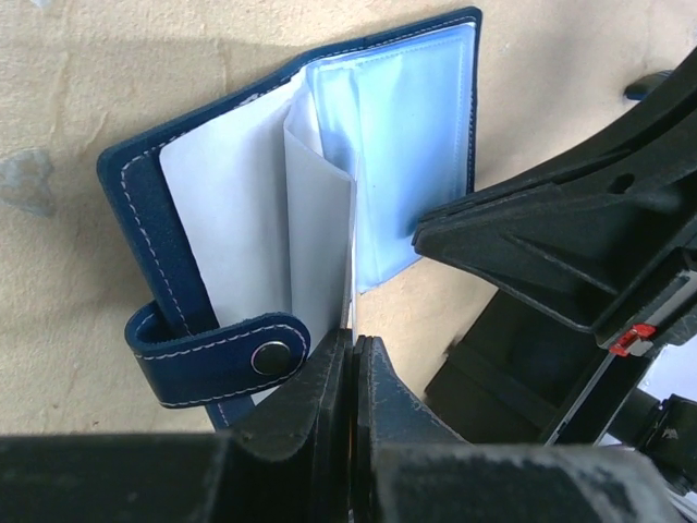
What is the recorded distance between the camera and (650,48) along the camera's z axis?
29.1 cm

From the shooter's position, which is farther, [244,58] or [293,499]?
[244,58]

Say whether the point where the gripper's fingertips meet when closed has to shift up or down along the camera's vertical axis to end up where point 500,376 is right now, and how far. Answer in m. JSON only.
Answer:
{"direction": "down", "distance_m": 0.041}

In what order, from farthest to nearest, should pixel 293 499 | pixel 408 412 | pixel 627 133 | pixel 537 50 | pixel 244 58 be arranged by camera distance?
pixel 537 50
pixel 627 133
pixel 244 58
pixel 408 412
pixel 293 499

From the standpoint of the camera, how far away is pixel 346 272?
141 millimetres

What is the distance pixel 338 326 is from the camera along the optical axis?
0.473ft

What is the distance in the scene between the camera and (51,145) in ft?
0.393

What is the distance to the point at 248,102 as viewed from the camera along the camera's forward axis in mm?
139

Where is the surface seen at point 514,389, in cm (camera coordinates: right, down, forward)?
(9.3, 7.1, 25.5)

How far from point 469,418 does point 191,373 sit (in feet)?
0.637

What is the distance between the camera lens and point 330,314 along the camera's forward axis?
148 mm

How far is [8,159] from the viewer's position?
11.5 centimetres

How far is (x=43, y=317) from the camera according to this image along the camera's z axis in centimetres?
13.5

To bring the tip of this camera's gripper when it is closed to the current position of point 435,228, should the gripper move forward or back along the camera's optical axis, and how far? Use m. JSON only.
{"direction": "forward", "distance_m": 0.041}

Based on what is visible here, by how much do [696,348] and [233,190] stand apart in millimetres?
812

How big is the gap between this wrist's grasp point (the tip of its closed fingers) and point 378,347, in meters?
0.023

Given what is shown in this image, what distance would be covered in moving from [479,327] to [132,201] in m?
0.224

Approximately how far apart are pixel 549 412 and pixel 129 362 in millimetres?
199

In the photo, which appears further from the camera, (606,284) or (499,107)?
(499,107)

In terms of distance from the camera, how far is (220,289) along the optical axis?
14.3cm

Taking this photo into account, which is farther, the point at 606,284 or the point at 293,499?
the point at 606,284

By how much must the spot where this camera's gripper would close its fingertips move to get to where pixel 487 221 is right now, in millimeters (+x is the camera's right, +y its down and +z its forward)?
(51, -40, 29)

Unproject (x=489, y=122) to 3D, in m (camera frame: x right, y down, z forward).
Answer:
(0.068, -0.067, 0.221)

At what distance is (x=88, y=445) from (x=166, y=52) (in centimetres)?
11.8

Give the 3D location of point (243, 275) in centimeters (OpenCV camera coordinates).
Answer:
(-3.2, 0.4, 14.8)

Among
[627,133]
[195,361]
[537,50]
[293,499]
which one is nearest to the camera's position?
[293,499]

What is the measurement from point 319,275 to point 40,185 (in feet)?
0.250
